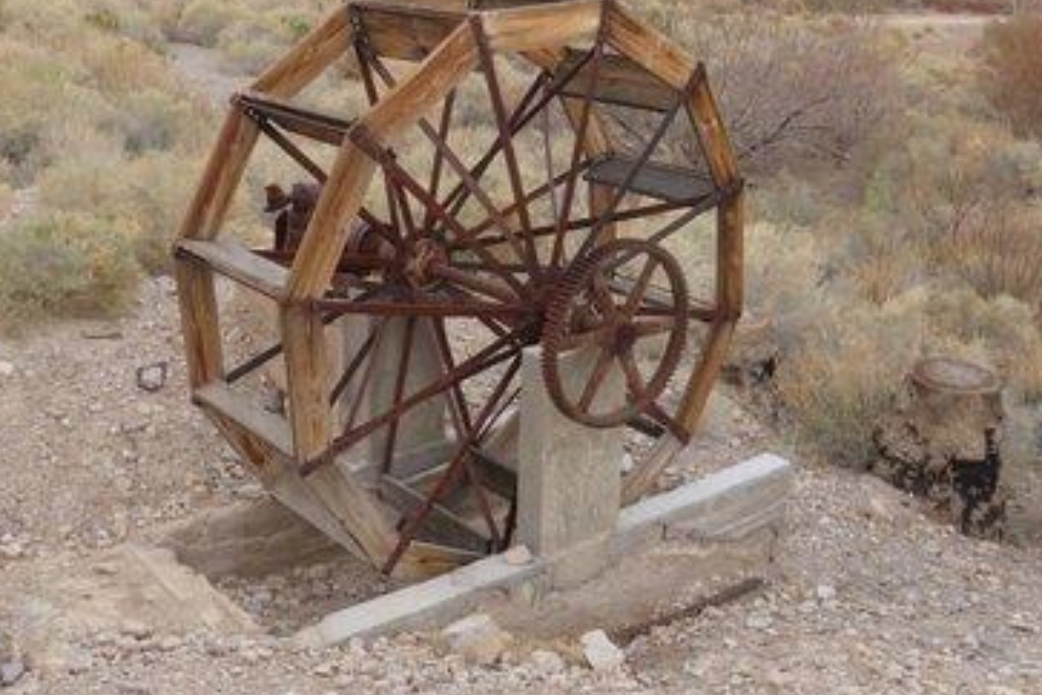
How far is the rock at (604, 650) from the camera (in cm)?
469.9
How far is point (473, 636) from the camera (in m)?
4.62
